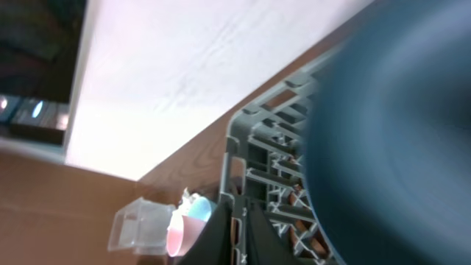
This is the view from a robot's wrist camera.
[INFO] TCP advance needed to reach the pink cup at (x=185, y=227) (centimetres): 25.5
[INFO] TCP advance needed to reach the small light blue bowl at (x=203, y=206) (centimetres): 32.3
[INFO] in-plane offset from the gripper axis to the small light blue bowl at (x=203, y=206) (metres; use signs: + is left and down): +0.066, +0.284
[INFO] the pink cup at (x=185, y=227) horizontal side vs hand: left
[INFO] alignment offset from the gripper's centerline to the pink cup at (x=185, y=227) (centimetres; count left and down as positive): +9.0, +27.4
